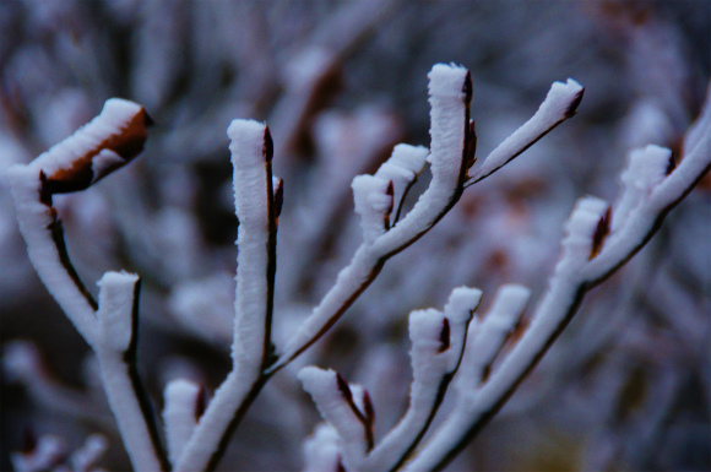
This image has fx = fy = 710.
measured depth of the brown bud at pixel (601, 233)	0.19 m
